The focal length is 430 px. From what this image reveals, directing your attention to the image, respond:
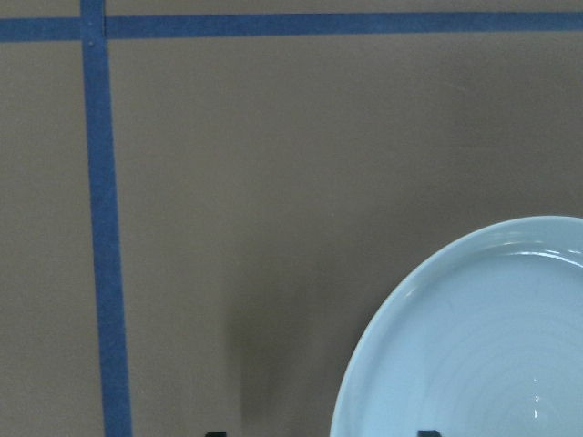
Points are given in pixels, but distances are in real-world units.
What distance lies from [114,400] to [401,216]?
0.140 meters

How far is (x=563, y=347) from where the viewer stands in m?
0.190

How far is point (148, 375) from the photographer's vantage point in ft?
0.556

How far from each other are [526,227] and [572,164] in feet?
0.153

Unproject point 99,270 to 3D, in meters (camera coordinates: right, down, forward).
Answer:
(-0.076, 0.018, 0.170)

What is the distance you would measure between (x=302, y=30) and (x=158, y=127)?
7.7cm

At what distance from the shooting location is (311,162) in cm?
18.6

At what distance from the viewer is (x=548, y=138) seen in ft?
0.664

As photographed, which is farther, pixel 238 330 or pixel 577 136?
pixel 577 136

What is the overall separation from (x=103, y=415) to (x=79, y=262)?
0.060 metres

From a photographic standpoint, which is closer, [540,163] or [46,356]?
[46,356]

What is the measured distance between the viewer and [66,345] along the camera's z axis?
0.166 metres

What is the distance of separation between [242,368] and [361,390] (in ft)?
0.162

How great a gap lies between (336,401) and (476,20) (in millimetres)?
185

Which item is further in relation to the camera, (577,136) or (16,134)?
(577,136)

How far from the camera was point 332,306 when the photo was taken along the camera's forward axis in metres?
0.182

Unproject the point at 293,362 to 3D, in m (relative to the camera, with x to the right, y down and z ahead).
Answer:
(0.001, 0.056, 0.177)

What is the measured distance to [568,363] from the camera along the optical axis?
0.189 m

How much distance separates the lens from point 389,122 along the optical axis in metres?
0.192

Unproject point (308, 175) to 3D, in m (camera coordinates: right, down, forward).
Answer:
(0.008, -0.022, 0.185)

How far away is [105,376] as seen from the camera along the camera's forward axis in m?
0.167
